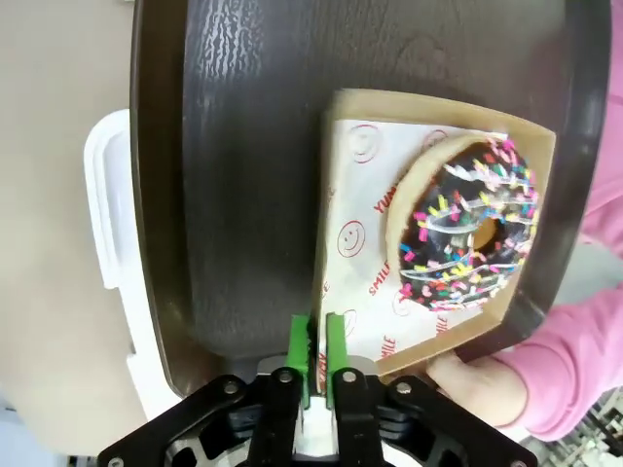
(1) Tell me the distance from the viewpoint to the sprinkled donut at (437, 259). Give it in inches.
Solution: About 5.9 in.
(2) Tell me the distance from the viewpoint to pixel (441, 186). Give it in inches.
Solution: About 5.5 in.
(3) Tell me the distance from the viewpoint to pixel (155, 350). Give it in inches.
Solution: About 15.5 in.
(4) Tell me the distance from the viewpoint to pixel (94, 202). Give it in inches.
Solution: About 11.4 in.
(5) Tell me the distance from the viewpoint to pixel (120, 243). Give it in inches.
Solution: About 12.9 in.
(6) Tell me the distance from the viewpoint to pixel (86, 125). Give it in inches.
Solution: About 11.1 in.
